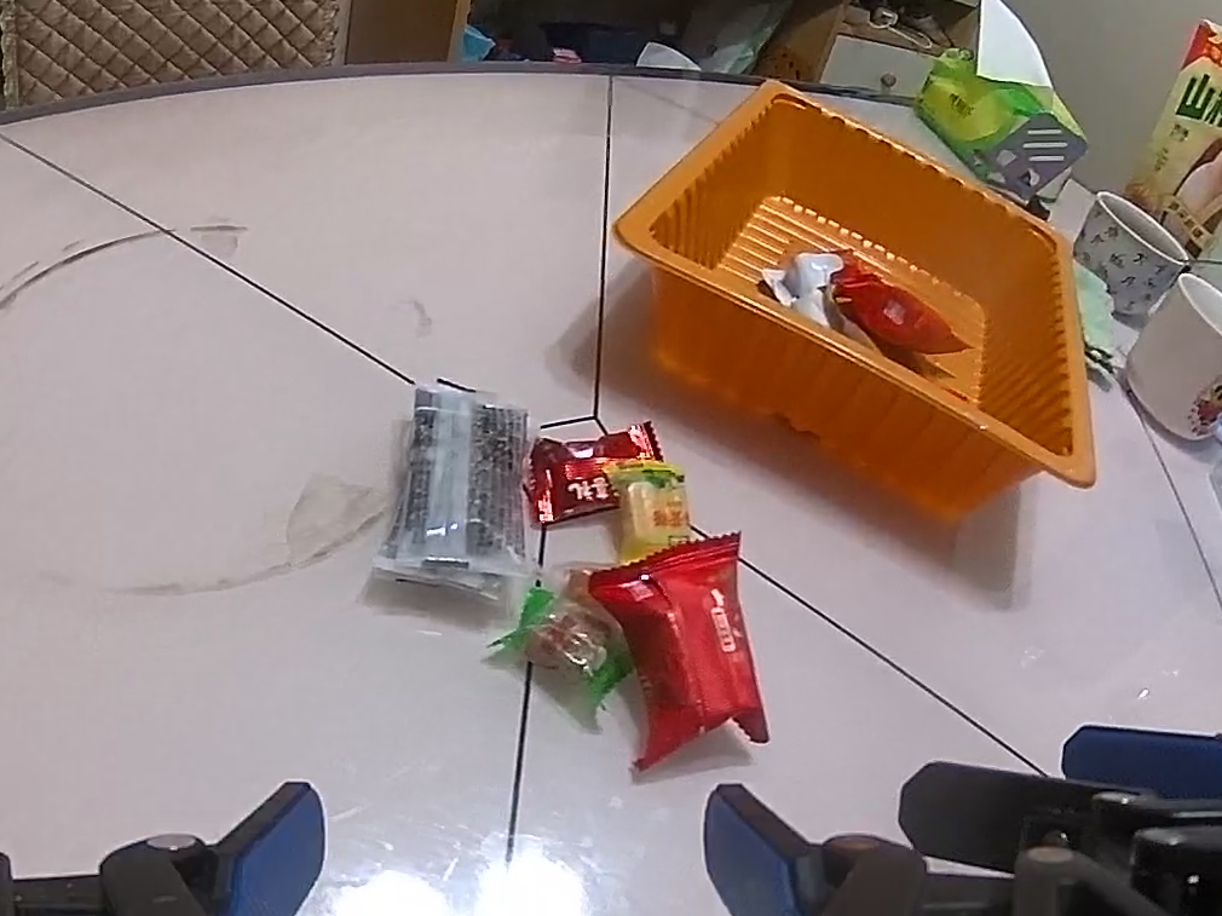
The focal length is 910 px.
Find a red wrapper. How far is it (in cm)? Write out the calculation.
Position in the image: (678, 609)
Edge pixels: (661, 552), (702, 734)
Span in pixels = √((702 − 661)² + (734 − 552)²) = 187 px
True span ≈ 5.6 cm
Depth = focal length × true span / span in pixels = 910 × 5.6 / 187 = 27.3 cm
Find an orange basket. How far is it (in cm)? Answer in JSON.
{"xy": [793, 178], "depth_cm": 50.5}
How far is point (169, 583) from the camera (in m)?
0.279
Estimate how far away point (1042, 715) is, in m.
0.316
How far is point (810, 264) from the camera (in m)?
0.413
